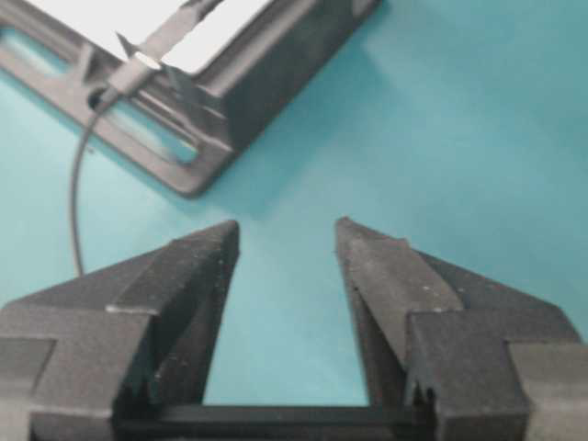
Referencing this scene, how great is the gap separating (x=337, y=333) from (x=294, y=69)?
0.14m

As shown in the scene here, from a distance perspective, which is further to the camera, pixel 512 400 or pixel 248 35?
pixel 248 35

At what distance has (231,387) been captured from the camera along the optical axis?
0.26m

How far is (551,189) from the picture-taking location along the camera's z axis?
0.963 ft

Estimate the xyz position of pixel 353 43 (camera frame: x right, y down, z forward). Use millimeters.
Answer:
(39, -114, 368)

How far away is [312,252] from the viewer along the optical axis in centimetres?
29.7

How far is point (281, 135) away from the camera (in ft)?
1.11

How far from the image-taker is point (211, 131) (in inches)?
12.24

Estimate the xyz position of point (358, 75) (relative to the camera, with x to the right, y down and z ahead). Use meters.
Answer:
(0.041, -0.091, 0.355)

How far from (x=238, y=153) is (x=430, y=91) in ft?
0.39

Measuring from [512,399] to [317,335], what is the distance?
20.2 centimetres

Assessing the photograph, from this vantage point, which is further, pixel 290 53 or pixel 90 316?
pixel 290 53

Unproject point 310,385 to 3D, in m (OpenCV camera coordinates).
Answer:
(0.009, 0.067, 0.256)

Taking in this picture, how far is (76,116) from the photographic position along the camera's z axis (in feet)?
1.10

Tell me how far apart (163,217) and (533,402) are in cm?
26.4

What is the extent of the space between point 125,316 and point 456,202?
0.24 m

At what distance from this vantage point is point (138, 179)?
0.33 m

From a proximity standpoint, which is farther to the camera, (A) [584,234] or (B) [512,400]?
(A) [584,234]

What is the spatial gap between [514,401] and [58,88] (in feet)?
1.11

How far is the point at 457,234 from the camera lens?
289mm

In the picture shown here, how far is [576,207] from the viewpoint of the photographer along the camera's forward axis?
0.29m
